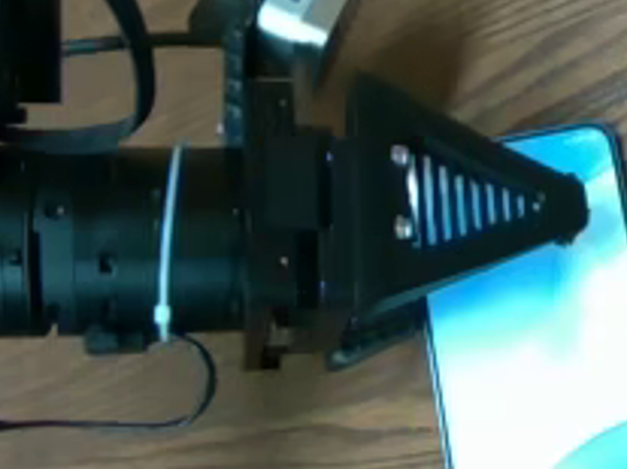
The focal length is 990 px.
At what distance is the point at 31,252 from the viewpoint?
286 millimetres

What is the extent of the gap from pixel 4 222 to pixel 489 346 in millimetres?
166

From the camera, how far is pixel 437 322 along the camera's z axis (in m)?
0.362

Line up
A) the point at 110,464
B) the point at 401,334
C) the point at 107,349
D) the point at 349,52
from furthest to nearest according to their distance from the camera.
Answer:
the point at 110,464 > the point at 349,52 > the point at 401,334 > the point at 107,349

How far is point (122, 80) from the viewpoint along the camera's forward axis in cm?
52.6

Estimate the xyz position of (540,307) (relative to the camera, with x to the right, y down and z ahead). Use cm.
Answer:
(8.1, 2.6, 34.1)

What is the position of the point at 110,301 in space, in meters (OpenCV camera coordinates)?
(-0.055, 0.018, 0.290)

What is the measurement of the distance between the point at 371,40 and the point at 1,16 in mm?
176

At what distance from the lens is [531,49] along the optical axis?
0.361 m

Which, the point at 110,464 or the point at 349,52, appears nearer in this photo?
the point at 349,52

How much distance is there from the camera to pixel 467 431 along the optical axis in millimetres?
356

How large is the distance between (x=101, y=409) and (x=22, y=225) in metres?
0.255

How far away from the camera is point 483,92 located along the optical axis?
0.375 m

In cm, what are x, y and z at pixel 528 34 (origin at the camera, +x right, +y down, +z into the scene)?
(8.2, -7.6, 36.3)

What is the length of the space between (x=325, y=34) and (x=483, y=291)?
108 millimetres

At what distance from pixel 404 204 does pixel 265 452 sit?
0.200 metres

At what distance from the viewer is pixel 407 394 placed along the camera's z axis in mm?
394

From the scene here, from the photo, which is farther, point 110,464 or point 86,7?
point 86,7

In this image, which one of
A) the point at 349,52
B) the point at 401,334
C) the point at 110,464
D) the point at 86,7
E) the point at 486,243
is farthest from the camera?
the point at 86,7

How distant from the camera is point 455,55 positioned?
0.385m

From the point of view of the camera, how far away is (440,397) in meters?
0.362

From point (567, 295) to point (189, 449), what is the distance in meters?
0.216

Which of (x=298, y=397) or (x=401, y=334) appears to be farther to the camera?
(x=298, y=397)
